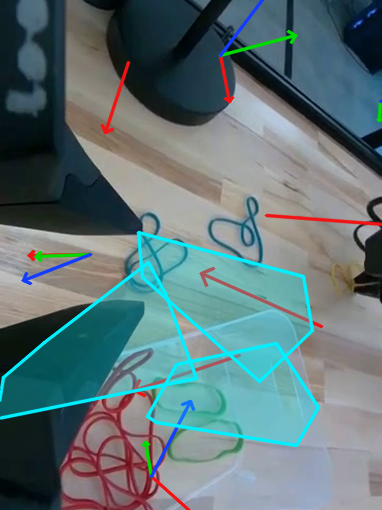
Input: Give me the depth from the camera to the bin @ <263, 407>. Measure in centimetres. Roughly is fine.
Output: 34
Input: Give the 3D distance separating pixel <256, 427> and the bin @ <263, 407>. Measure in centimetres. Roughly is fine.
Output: 2
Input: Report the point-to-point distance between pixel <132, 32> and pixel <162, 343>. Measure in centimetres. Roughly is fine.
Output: 30
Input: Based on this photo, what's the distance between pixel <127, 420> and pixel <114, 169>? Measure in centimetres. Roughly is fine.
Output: 21
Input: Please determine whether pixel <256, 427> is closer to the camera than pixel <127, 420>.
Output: no
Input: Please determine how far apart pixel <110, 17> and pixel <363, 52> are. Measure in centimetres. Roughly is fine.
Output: 317
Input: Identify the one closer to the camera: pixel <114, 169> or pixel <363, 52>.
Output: pixel <114, 169>
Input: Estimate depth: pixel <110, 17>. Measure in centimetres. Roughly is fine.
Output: 34
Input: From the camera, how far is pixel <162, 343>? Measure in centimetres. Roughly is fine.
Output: 29
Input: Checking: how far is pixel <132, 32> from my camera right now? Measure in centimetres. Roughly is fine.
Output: 32
